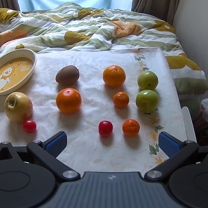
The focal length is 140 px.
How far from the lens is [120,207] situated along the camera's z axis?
0.040m

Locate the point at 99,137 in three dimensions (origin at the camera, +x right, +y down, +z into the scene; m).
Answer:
(-0.010, 0.068, 0.291)

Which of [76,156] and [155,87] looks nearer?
[76,156]

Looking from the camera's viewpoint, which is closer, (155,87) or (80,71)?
(155,87)

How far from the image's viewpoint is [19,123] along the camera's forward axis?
29.8 centimetres

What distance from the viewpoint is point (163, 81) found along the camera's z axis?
0.370 m

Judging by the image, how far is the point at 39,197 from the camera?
4.1 centimetres

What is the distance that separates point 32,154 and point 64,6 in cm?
140.2

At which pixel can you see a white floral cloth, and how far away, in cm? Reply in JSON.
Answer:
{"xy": [90, 61], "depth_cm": 41.8}

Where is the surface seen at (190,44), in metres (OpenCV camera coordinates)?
(0.669, -0.460, 0.894)

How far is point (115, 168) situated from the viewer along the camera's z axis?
0.831 feet

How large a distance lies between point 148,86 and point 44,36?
73.5cm

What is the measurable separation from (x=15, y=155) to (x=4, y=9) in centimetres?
138.1

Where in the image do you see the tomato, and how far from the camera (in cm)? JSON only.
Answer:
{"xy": [105, 128], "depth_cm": 28.0}

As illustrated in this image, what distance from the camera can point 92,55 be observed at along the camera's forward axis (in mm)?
443

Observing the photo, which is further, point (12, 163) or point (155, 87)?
point (155, 87)

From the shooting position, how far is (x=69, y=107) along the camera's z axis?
0.296m

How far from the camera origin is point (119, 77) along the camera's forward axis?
33.6 cm

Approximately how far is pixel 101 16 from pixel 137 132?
1.023 m
